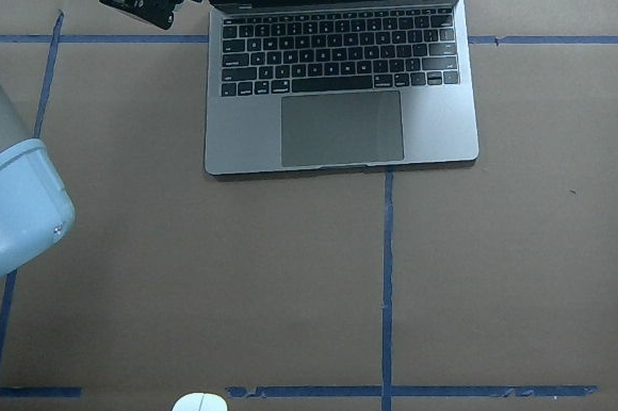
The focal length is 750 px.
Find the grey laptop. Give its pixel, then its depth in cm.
(334, 32), 89.3 cm
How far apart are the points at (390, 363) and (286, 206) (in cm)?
20.3
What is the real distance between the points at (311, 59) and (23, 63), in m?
0.343
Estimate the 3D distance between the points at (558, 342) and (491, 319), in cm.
7.2
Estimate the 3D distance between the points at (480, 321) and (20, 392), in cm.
47.4
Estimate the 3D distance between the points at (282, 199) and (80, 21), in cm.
33.8
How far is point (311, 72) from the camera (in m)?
0.871
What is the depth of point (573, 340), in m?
0.778
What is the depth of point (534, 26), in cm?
90.3
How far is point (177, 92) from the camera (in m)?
0.870
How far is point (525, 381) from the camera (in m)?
0.762
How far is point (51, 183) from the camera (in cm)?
35.6
